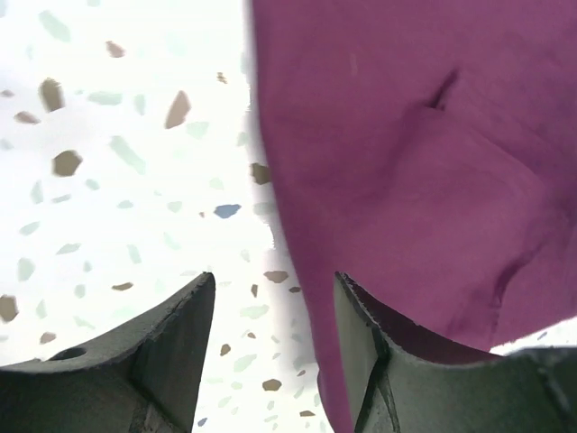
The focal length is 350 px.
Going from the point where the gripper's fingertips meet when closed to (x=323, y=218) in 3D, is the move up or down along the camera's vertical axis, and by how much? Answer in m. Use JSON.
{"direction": "up", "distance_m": 0.025}

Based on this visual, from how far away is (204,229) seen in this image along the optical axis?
26.7 centimetres

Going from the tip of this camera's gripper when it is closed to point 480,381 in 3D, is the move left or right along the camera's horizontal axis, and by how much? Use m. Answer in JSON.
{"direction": "right", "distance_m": 0.031}

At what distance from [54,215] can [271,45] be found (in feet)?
0.604

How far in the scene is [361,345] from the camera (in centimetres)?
9.6

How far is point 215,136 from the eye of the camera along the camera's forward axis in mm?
250

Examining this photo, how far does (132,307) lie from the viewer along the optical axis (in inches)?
10.58

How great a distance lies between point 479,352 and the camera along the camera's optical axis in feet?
0.234

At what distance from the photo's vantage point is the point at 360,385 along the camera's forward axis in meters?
0.097

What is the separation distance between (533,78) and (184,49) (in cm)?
30.0

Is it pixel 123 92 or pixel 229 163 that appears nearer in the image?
pixel 123 92

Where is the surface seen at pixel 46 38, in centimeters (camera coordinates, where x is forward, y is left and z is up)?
(20.5, 14.6, 10.7)

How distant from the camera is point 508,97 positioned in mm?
312

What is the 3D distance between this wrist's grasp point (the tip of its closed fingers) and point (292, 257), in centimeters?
11.0

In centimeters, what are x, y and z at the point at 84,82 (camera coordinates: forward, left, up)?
(21.7, 13.1, 8.5)

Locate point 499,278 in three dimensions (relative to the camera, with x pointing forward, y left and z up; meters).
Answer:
(0.314, -0.185, -0.053)

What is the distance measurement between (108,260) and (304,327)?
0.174 metres

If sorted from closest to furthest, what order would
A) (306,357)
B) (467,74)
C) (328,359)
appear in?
(328,359), (467,74), (306,357)

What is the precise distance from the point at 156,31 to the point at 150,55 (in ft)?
0.050

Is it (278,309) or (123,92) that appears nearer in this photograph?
(123,92)

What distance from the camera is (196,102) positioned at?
23.9cm

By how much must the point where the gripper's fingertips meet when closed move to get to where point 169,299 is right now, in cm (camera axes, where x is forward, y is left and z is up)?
(-3.9, 3.1, 0.0)

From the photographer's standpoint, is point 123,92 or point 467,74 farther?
point 467,74

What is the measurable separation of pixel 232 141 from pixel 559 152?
30.3cm

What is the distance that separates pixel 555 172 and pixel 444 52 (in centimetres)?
14.7

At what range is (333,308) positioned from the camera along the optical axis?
25.7 cm

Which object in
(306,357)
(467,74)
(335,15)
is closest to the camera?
(335,15)
